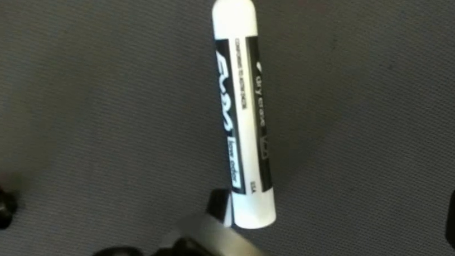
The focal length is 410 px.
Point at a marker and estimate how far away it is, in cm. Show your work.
Position in the image: (245, 111)
Endpoints: (219, 90), (262, 85)
Apparent size = sqrt((262 - 219)^2 + (90 - 85)^2) = 43 px
Physical size: about 1.7 cm
Depth = focal length * physical size / apparent size = 410 * 1.7 / 43 = 16.2 cm
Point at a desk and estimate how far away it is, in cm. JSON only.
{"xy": [89, 83], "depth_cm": 16.7}
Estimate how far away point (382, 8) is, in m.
0.179
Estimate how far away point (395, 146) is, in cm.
19.6
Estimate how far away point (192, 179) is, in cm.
18.4
